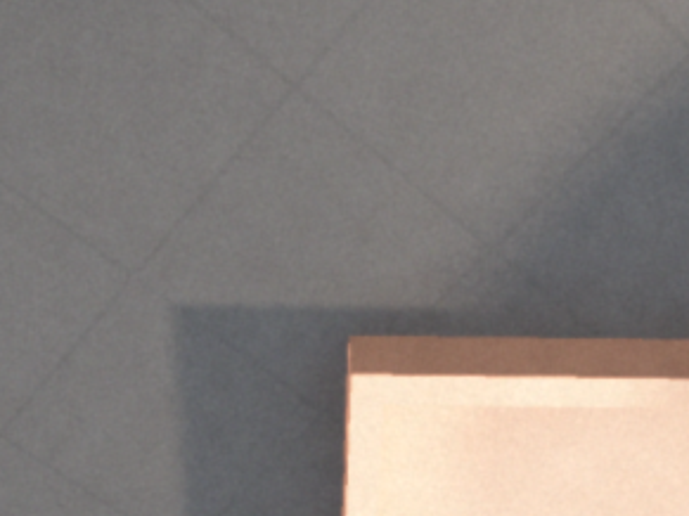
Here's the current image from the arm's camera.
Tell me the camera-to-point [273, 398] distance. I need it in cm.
18.7
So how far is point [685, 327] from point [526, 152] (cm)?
4.2
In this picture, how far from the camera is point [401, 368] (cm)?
17.2
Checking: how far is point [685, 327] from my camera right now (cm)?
18.3
